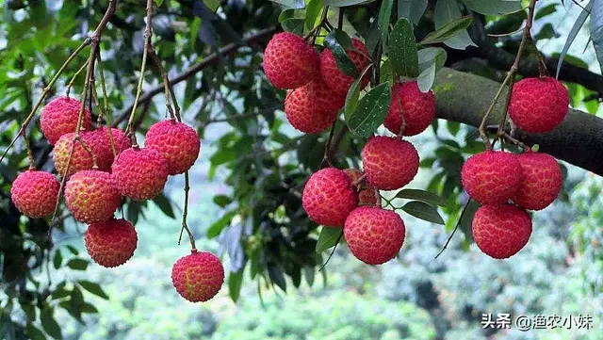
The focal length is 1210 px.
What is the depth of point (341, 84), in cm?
69.5
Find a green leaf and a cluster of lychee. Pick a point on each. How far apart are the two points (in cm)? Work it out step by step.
Green leaf: pixel (403, 49), depth ≈ 66.3 cm
Cluster of lychee: pixel (377, 153), depth ≈ 67.9 cm
Gap in the image plane ≈ 5.9 cm
Depth gap = 67.9 - 66.3 = 1.6 cm
Distance = √(gap in the image plane² + depth gap²) = √(5.9² + 1.6²) = 6.1 cm
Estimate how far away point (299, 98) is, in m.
0.724
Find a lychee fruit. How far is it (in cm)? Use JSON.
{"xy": [538, 104], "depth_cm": 70.1}
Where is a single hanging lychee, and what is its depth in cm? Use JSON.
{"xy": [35, 193], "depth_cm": 70.6}
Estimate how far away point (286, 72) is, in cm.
68.9
